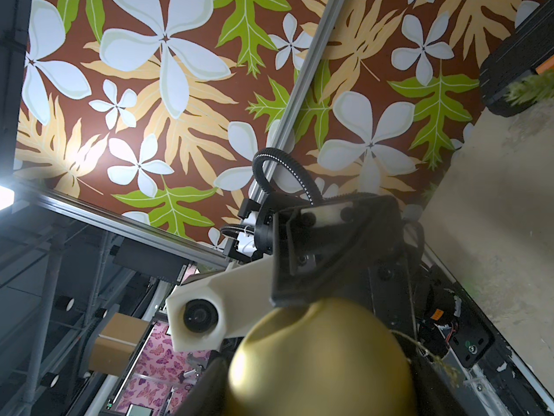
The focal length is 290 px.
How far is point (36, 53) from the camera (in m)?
0.593
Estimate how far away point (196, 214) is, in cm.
75.3
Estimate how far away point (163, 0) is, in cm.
58.5
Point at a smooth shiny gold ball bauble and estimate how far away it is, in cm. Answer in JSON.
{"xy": [321, 399], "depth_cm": 7.5}
